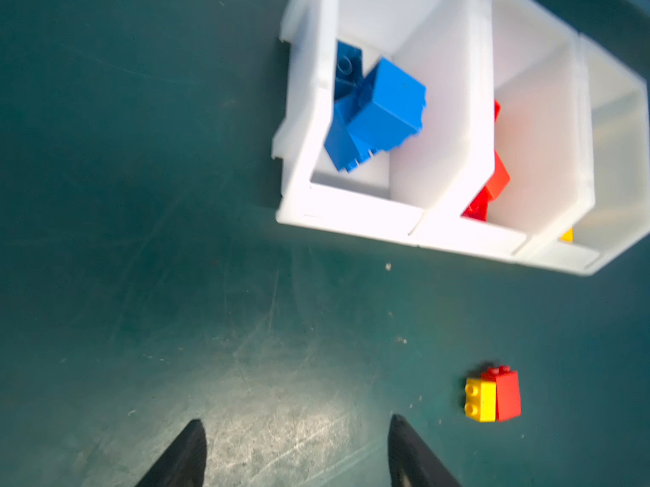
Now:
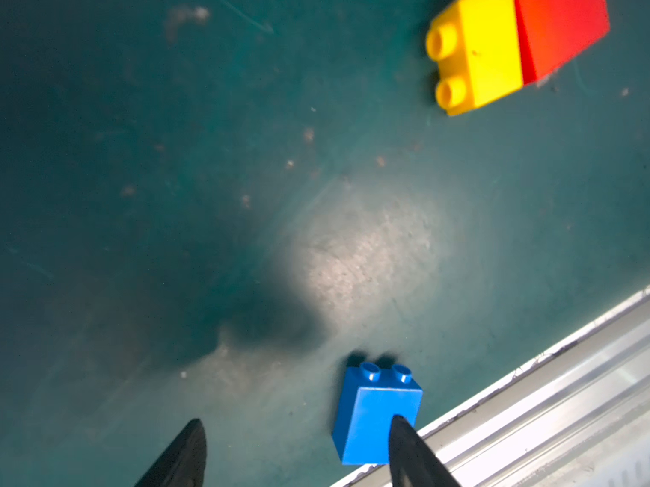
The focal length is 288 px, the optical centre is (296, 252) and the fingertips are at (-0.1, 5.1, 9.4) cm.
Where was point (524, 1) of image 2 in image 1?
[498, 390]
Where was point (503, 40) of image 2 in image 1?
[491, 400]
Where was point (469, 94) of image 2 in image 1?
[478, 414]
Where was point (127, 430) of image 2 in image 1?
out of view
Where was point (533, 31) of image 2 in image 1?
[500, 402]
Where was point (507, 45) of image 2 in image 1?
[492, 402]
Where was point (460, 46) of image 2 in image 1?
[478, 395]
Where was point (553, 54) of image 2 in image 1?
[504, 414]
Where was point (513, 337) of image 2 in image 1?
out of view
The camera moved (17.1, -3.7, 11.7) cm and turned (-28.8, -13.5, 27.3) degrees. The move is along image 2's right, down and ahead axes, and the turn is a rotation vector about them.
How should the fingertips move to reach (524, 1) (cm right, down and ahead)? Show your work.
Same point in image 1: (498, 390)
Lens distortion: small, but non-square pixels can throw off triangulation
Depth by eye ≈ 9.7 cm
Right of the camera ≈ 7.6 cm
Down from the camera ≈ -7.9 cm
From the fingertips = (right, down, depth) − fingertips = (7.6, -7.9, 9.7) − (-0.1, 5.1, 9.4) = (7.7, -13.0, 0.3) cm
Between the fingers? no
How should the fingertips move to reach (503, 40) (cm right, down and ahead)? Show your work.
Same point in image 1: (491, 400)
Lens distortion: small
Without the rotation = (491, 400) rotated by (28.8, 13.5, -27.3) degrees = (619, 124)
Shift in x = 619 − 503 = 116 px
Pixels from centre = 619 − 296 = 323 px
Depth = (focal length × move right − pixels from centre × move ahead) / shift = (288 × 17.1 − 323 × 11.7) / 116 = (4924.8 − 3779.1) / 116 = 1145.7 / 116 = 9.9 cm
Right of the camera ≈ 7.2 cm
Down from the camera ≈ -6.8 cm
From the fingertips = (right, down, depth) − fingertips = (7.2, -6.8, 9.9) − (-0.1, 5.1, 9.4) = (7.3, -11.9, 0.5) cm
Between the fingers? no
